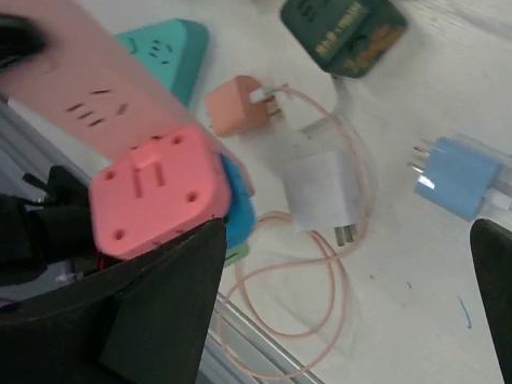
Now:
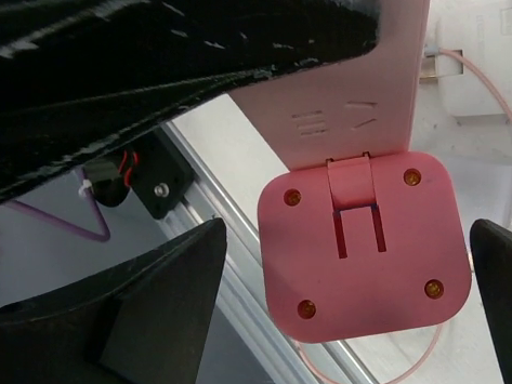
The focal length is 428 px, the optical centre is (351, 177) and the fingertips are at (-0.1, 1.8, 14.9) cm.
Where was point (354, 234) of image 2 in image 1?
[146, 181]
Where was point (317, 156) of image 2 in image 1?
[124, 148]
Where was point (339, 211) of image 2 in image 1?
[137, 172]
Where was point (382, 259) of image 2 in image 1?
[162, 190]
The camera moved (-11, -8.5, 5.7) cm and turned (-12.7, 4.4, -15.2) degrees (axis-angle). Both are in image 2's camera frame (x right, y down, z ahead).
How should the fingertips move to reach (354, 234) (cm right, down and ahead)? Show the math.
Same point in image 1: (146, 181)
Lens distortion: small
Without the rotation = (146, 181) rotated by (12.7, -4.4, 15.2) degrees = (115, 20)
Disparity in x = 115 - 354 = -239 px
Pixels from centre = 115 - 351 = -236 px
Depth = (focal length * move right - pixels from centre * move ahead) / disparity = (428 * (-11) - (-236) * 5.7) / (-239) = (-4708 - (-1345.2)) / (-239) = -3362.8 / (-239) = 14.1 cm
Right of the camera = (x - centre x) * depth / focal length = (354 - 351) * 14.1 / 428 = 0.1 cm
Down from the camera = (y - centre y) * depth / focal length = (234 - 177) * 14.1 / 428 = 1.9 cm
From the fingertips = (right, down, depth) - fingertips = (0.1, 1.9, 14.1) - (-0.1, 1.8, 14.9) = (0.2, 0.1, -0.8) cm
Between the fingers? yes
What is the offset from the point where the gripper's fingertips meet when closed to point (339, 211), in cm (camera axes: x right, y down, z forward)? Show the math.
Same point in image 1: (137, 172)
Lens distortion: small
Without the rotation = (137, 172) rotated by (12.7, -4.4, 15.2) degrees = (107, 7)
Disparity in x = 107 - 339 = -232 px
Pixels from centre = 107 - 351 = -244 px
Depth = (focal length * move right - pixels from centre * move ahead) / disparity = (428 * (-11) - (-244) * 5.7) / (-232) = (-4708 - (-1390.8)) / (-232) = -3317.2 / (-232) = 14.3 cm
Right of the camera = (x - centre x) * depth / focal length = (339 - 351) * 14.3 / 428 = -0.4 cm
Down from the camera = (y - centre y) * depth / focal length = (211 - 177) * 14.3 / 428 = 1.1 cm
From the fingertips = (right, down, depth) - fingertips = (-0.4, 1.1, 14.3) - (-0.1, 1.8, 14.9) = (-0.3, -0.7, -0.6) cm
Between the fingers? yes
